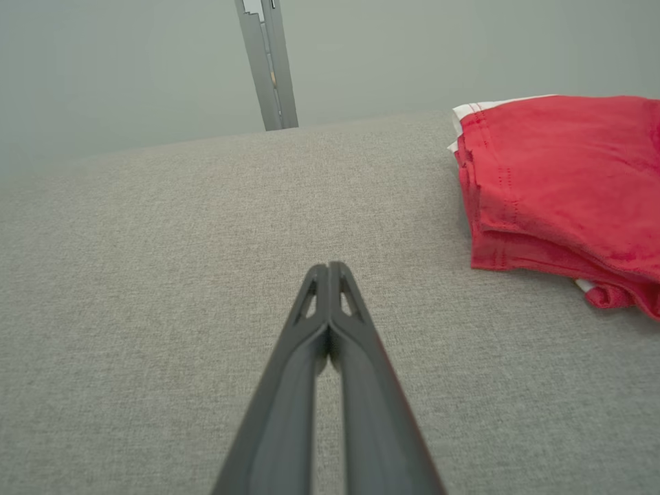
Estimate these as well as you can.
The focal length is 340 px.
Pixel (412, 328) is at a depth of 0.182 metres.
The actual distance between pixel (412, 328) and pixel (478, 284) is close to 0.050 metres.
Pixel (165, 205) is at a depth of 0.292 metres.
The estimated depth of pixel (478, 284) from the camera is 0.199 metres.
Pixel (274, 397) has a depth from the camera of 0.062 metres.
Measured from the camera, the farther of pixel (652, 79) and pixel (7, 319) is pixel (652, 79).
